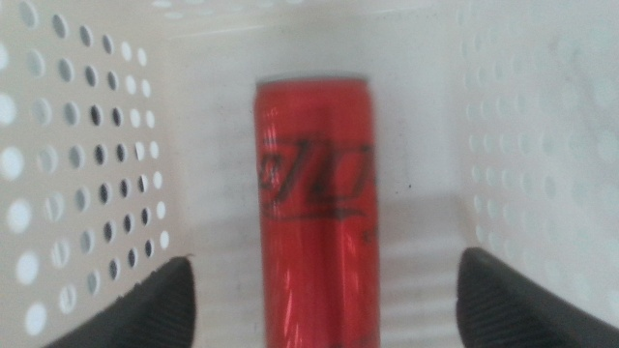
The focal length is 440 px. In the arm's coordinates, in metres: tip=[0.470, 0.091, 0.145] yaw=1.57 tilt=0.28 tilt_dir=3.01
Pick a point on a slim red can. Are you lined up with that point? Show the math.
Slim red can: pixel (314, 213)
Going straight down, the gripper lands at: (315, 235)
Offset right in the image ~ 0.000 m
Offset up in the image ~ 0.010 m
Image right, in the arm's axes = (cos(yaw), sin(yaw)) = (cos(1.57), sin(1.57)) = (0.001, 1.000)
Image up, in the arm's axes = (-sin(yaw), cos(yaw)) = (-1.000, 0.001)
Move = offset right * image right + offset up * image up = 0.000 * (0.001, 1.000) + 0.010 * (-1.000, 0.001) = (-0.010, 0.000) m
Target = tip + move = (0.470, 0.091) + (-0.010, 0.000) = (0.460, 0.091) m
Length of the move = sqrt((-0.010)**2 + 0.000**2) = 0.010 m
Lined up (within 0.02 m)? 0.010 < 0.02, so yes
